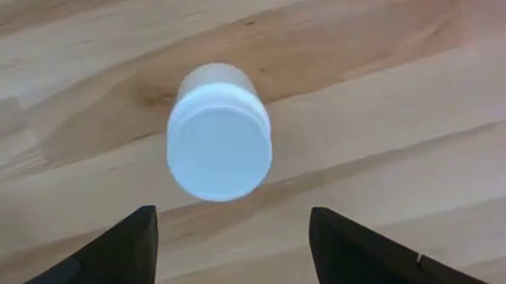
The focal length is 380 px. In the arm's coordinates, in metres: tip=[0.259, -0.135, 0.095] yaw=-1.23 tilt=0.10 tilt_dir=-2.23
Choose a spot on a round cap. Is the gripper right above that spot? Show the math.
Round cap: at (218, 143)
Spot straight below the gripper: (226, 184)
Offset right in the image ≈ -0.003 m
Offset up in the image ≈ 0.015 m
Image right, in the arm's axes = (cos(yaw), sin(yaw)) = (cos(-1.23), sin(-1.23)) = (0.334, -0.942)
Image up, in the arm's axes = (-sin(yaw), cos(yaw)) = (0.942, 0.334)
Move = offset right × image right + offset up × image up = -0.003 × (0.334, -0.942) + 0.015 × (0.942, 0.334) = (0.013, 0.008) m
New position = tip + move = (0.259, -0.135) + (0.013, 0.008) = (0.272, -0.127) m
Length of the move = √(0.013² + 0.008²) = 0.015 m
Lined up (within 0.02 m)? 0.015 < 0.02, so yes
